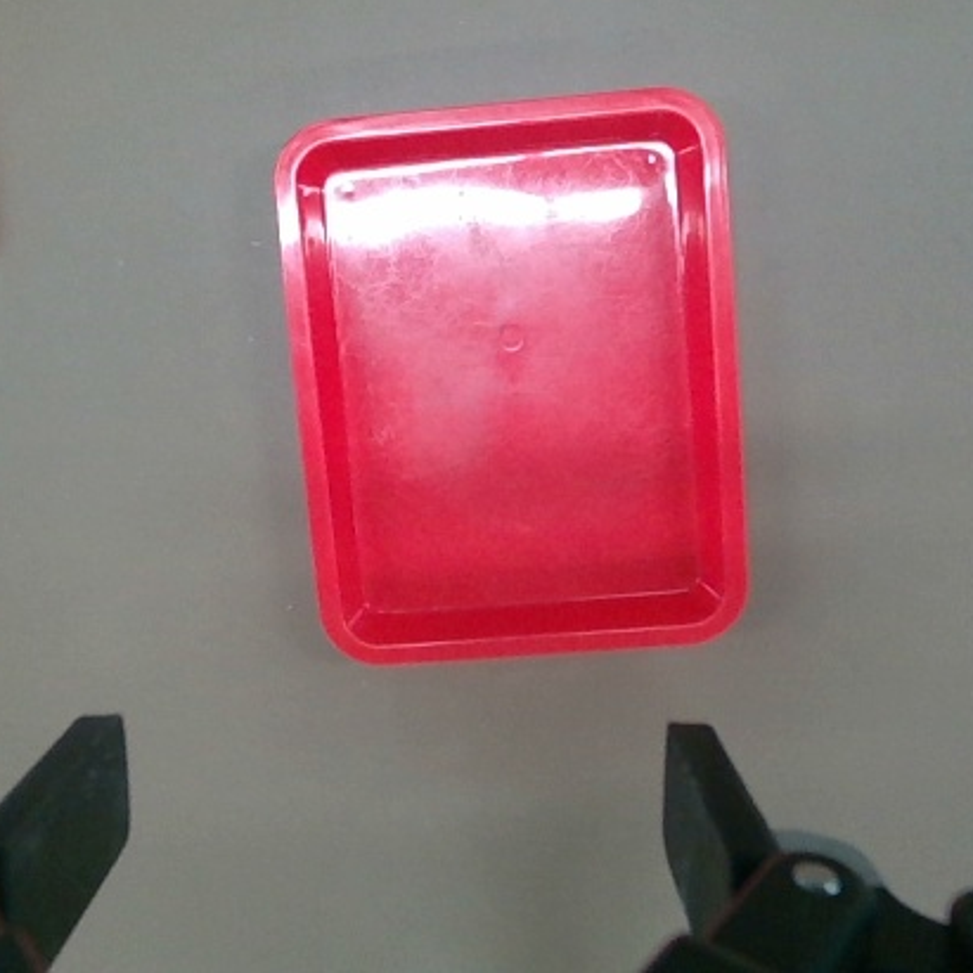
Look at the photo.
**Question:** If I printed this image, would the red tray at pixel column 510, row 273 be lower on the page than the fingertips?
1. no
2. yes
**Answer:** 1

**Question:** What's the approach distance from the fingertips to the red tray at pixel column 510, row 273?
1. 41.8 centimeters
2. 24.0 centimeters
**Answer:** 1

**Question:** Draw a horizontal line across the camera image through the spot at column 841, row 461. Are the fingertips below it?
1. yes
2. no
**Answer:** 1

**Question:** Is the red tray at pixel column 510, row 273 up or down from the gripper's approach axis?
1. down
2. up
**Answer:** 2

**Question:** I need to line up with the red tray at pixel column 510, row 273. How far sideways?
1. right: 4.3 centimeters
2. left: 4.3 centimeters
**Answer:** 1

